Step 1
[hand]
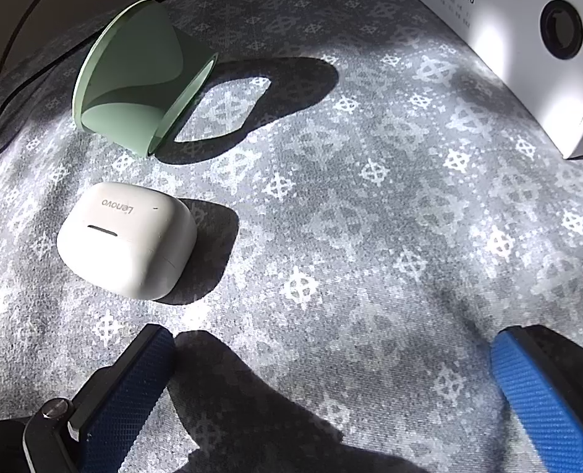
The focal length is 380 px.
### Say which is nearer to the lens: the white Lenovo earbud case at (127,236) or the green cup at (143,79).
The white Lenovo earbud case.

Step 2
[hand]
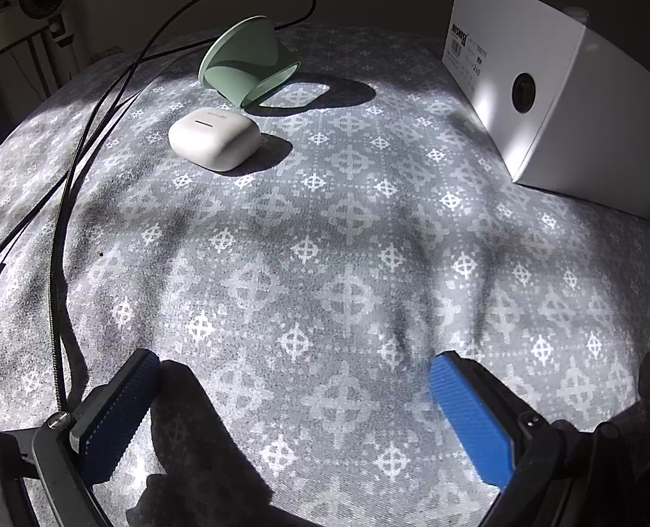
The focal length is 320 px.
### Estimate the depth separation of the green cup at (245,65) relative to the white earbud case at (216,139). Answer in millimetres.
33mm.

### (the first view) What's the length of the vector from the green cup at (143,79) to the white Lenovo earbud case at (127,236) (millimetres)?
71mm.

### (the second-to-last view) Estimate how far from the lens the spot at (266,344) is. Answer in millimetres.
108mm.

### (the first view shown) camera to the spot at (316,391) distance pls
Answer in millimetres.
98mm.

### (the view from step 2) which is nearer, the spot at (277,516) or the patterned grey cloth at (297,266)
The spot at (277,516).

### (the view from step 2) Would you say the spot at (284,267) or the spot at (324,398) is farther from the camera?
The spot at (284,267).

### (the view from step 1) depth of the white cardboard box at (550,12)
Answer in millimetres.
114mm.

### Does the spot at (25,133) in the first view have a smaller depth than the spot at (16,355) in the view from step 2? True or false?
False.

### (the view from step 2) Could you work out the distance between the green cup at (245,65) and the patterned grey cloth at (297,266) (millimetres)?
145mm.

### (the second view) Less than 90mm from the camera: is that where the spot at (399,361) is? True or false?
False.

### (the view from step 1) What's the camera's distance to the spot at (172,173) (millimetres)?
154mm.

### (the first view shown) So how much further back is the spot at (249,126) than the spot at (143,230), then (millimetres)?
51mm.

